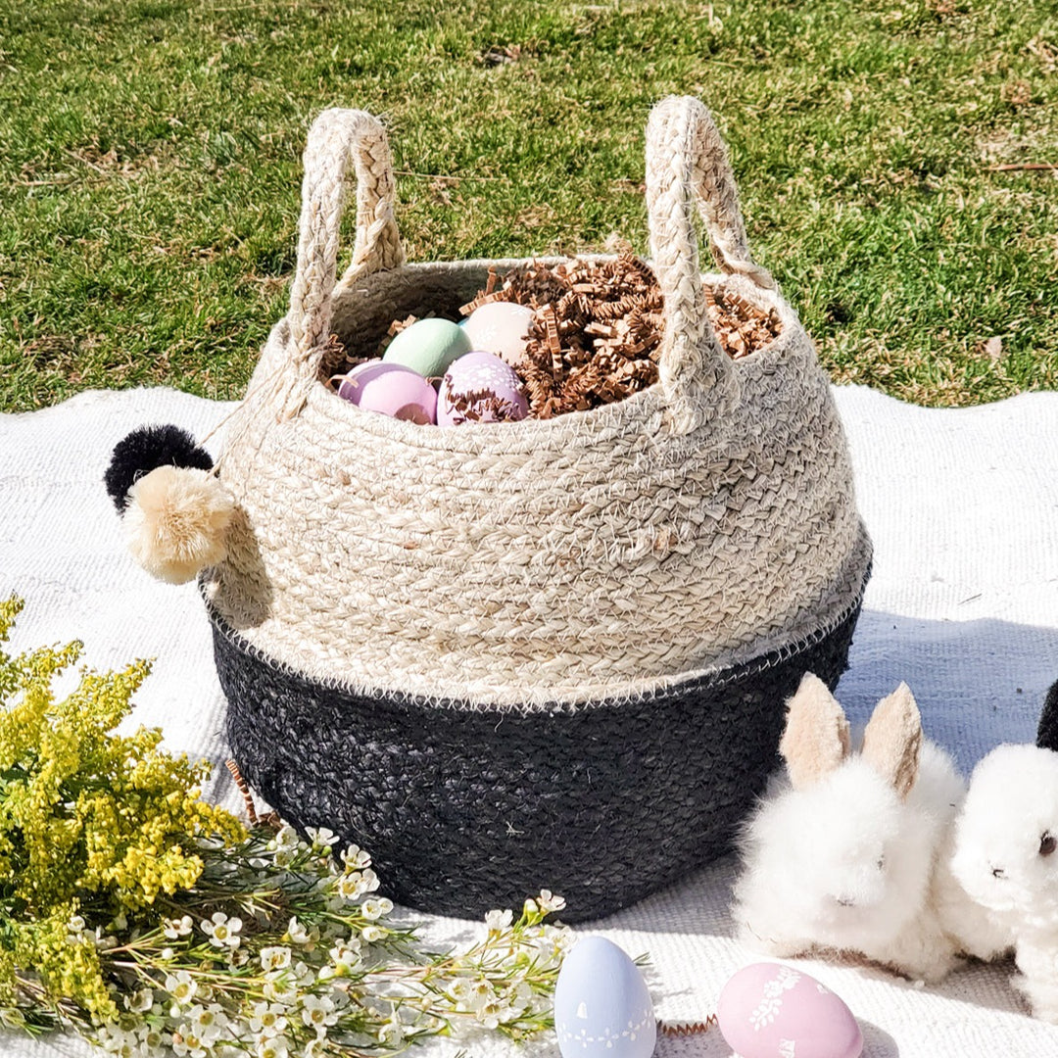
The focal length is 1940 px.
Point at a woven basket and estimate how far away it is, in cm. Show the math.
Position in the image: (532, 567)
Endpoints: (468, 910), (659, 104)
Span in pixels = √((659 - 468)² + (910 - 104)²) = 828 px
Real span ≈ 42.5 cm
Distance = focal length × real span / span in pixels = 1940 × 42.5 / 828 = 99.6 cm
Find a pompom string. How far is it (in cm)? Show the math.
Position in the image: (238, 407)
Endpoints: (213, 471), (283, 365)
Span in pixels = √((283 - 213)² + (471 - 365)²) = 127 px
Real span ≈ 6.9 cm
Distance = focal length × real span / span in pixels = 1940 × 6.9 / 127 = 105.4 cm
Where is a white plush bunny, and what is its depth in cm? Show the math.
Position in the image: (851, 841)
Endpoints: (827, 688), (845, 950)
Span in pixels = √((845 - 827)² + (950 - 688)²) = 263 px
Real span ≈ 13.2 cm
Distance = focal length × real span / span in pixels = 1940 × 13.2 / 263 = 97.4 cm
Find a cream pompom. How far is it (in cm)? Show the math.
Position in the image: (177, 521)
Endpoints: (169, 583), (185, 466)
Span in pixels = √((185 - 169)² + (583 - 466)²) = 118 px
Real span ≈ 6.1 cm
Distance = focal length × real span / span in pixels = 1940 × 6.1 / 118 = 100.3 cm
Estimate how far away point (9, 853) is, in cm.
96.5
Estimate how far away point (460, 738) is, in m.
0.98
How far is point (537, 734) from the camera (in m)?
0.97
